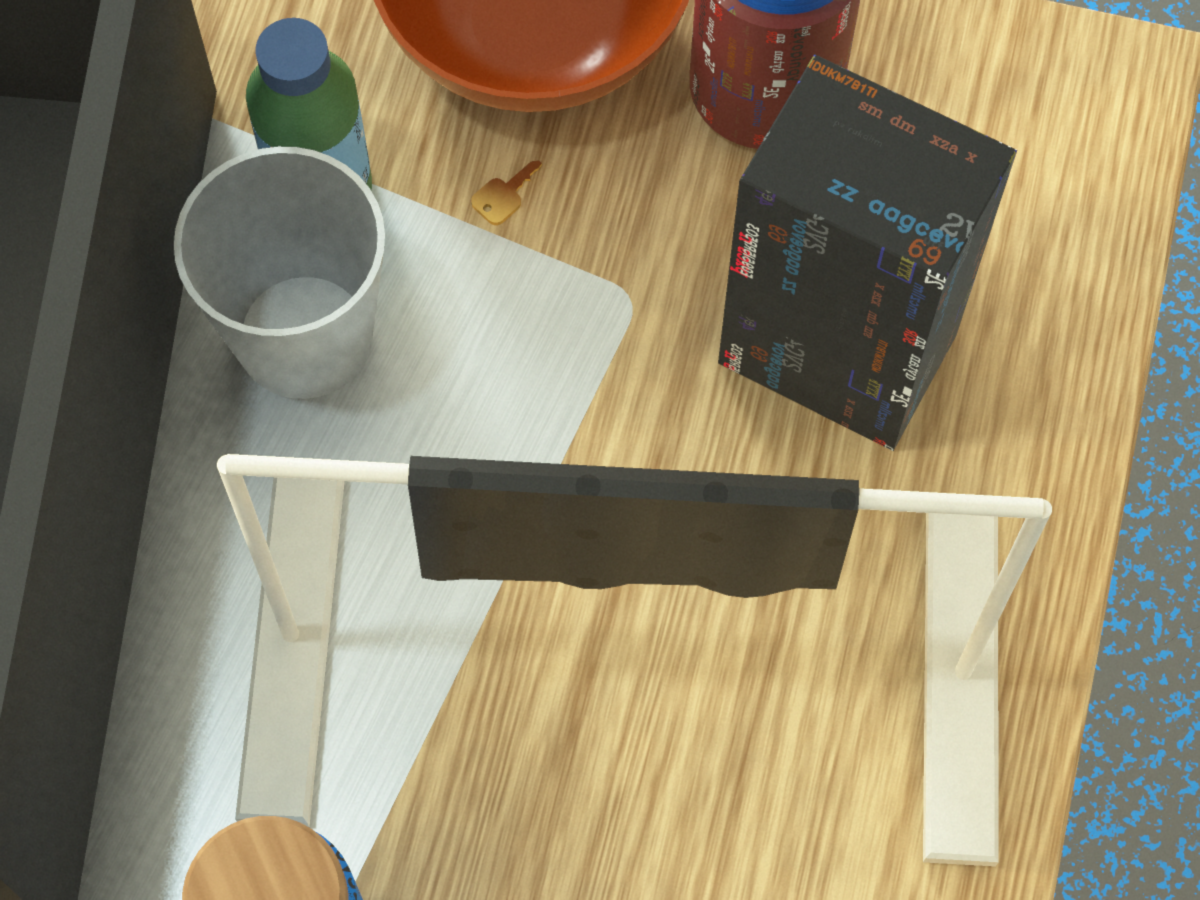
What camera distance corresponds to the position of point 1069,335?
3.688 ft

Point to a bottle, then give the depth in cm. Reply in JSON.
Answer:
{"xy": [306, 96], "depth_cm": 104.9}

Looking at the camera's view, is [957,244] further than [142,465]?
No

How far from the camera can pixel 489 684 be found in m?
1.06

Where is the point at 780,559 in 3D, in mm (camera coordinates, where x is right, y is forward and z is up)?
(66, 909, -40)

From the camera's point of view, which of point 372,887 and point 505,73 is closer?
point 372,887

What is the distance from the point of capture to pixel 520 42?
1174 mm

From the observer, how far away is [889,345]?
1.01 metres

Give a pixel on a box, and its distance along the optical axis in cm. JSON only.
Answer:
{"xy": [857, 249], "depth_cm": 95.5}

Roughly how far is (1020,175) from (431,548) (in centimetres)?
38.5

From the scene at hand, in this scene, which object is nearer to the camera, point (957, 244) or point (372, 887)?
point (957, 244)

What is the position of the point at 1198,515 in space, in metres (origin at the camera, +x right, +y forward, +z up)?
(0.424, 1.770, -0.046)

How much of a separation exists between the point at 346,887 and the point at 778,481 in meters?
0.21

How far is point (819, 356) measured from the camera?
1056 mm

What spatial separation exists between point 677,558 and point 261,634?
0.734 ft

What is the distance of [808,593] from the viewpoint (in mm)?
1079

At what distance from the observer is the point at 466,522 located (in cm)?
89.5

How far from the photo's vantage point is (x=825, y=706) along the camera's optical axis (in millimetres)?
1060

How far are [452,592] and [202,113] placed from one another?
0.829 feet
